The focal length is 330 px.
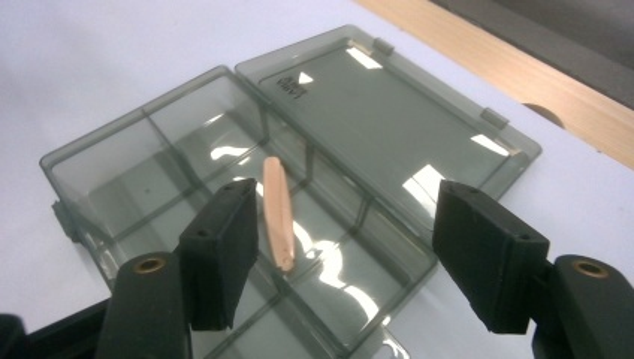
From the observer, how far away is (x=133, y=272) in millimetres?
63

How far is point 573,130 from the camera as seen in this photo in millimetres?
292

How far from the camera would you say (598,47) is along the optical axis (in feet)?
4.46

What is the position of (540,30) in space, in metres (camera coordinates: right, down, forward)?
(0.978, -0.649, 1.407)

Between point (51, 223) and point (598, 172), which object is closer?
point (51, 223)

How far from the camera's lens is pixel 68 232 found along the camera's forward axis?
0.587 feet

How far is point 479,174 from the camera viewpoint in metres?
0.24

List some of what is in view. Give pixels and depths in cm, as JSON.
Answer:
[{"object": "dowel", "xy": [275, 214], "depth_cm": 20.6}]

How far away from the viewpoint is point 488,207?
8.0 cm

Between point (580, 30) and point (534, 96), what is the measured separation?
5.112 feet

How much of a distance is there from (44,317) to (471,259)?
22.7 cm

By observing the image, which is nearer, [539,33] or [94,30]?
[94,30]

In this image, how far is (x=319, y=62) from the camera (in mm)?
299

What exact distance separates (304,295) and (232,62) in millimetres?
218

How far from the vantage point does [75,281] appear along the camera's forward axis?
0.19 metres

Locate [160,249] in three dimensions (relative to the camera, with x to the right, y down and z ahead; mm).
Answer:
(-98, 44, 204)

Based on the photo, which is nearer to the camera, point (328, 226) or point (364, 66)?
point (328, 226)

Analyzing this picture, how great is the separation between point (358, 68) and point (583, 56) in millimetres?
1543
